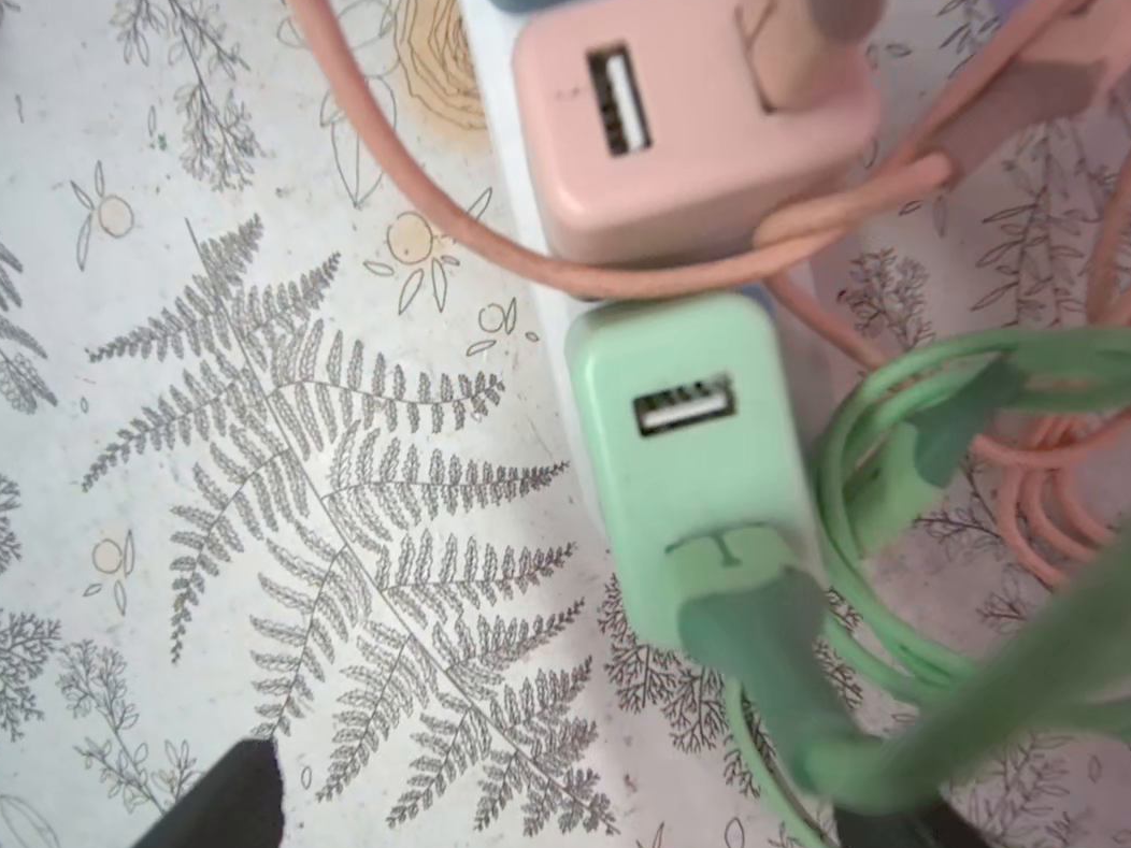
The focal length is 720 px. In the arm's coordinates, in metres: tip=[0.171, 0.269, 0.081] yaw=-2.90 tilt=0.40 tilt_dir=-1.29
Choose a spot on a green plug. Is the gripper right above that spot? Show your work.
Green plug: pixel (690, 436)
Going straight down, the gripper lands at: (556, 585)
Offset right in the picture ≈ 0.017 m
Offset up in the picture ≈ 0.043 m
Picture right, in the arm's axes = (cos(yaw), sin(yaw)) = (cos(-2.90), sin(-2.90)) = (-0.971, -0.239)
Picture up, in the arm's axes = (-sin(yaw), cos(yaw)) = (0.239, -0.971)
Move = offset right × picture right + offset up × picture up = 0.017 × (-0.971, -0.239) + 0.043 × (0.239, -0.971) = (-0.006, -0.046) m
Goal = tip + move = (0.171, 0.269) + (-0.006, -0.046) = (0.165, 0.223) m
Length of the move = √((-0.006)² + (-0.046)²) = 0.046 m
Lined up (within 0.02 m)? 0.046 ≥ 0.02, so no
